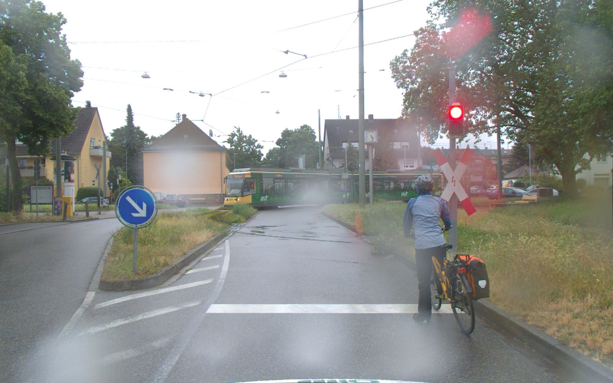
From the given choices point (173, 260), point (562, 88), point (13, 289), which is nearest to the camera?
point (13, 289)

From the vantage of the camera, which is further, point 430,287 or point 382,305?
point 382,305

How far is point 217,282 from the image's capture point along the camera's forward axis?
28.4 feet

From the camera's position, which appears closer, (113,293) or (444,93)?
(113,293)

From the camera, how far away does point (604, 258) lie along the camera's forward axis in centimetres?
708

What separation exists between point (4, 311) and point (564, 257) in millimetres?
7695

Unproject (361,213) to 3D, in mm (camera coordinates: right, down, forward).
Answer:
(2070, 963, 21202)

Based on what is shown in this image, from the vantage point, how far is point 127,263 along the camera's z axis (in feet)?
28.8

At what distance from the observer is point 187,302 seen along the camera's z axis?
860cm

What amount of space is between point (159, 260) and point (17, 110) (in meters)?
20.5

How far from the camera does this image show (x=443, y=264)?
614cm

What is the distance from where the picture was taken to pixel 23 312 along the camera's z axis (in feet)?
25.2

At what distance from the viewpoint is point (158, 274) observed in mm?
8532

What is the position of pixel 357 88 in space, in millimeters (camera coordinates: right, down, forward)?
(2348, -4888, 26496)

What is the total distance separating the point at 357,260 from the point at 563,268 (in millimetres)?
4743

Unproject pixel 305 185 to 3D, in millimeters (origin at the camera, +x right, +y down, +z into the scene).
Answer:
(-551, -216, 46797)

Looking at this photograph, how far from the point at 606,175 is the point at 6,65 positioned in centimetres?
7624

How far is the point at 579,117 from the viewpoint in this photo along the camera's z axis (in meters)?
26.9

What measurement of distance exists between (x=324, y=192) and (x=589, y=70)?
100ft

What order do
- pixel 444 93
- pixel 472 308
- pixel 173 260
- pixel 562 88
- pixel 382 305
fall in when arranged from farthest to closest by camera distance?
pixel 444 93, pixel 562 88, pixel 173 260, pixel 382 305, pixel 472 308

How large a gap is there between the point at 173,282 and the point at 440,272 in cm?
477

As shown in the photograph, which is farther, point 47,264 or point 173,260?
point 173,260

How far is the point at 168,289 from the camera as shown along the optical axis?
27.3ft
